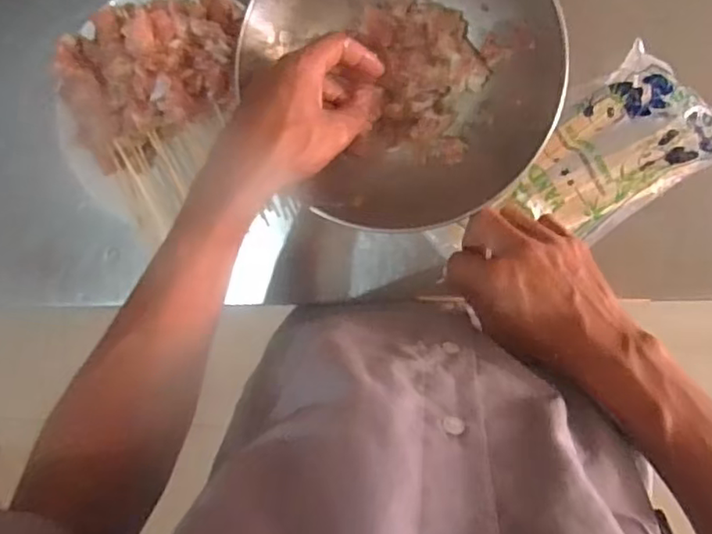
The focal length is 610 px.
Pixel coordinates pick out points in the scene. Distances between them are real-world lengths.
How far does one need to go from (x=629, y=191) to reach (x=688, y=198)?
0.58 metres

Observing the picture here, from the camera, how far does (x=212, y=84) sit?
488mm

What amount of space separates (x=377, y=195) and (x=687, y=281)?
2.477ft

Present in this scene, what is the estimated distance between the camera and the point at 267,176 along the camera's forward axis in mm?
396

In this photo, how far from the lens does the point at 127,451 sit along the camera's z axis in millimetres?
375

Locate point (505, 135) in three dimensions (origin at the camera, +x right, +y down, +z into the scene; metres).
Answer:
(0.120, -0.106, 0.481)

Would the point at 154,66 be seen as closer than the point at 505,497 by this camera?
No

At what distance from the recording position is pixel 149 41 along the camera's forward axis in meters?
0.46

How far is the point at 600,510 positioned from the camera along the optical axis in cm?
26.4

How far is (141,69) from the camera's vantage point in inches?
18.23

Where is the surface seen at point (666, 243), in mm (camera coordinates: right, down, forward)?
(514, -40, 995)

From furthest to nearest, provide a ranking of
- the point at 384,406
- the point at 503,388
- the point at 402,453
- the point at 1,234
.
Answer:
the point at 1,234, the point at 503,388, the point at 384,406, the point at 402,453

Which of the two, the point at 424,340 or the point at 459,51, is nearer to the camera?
the point at 424,340

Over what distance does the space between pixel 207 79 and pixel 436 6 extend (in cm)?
19.5

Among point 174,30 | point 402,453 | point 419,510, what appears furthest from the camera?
point 174,30

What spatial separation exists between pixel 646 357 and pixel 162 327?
0.992ft

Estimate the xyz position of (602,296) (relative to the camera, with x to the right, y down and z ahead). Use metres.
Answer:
(0.163, 0.019, 0.403)

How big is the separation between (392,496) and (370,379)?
0.10 meters

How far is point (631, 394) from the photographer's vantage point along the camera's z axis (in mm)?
379

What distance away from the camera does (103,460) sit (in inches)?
14.52

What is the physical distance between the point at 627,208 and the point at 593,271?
0.375 ft

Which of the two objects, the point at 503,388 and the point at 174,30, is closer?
the point at 503,388

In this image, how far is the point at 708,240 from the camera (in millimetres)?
971
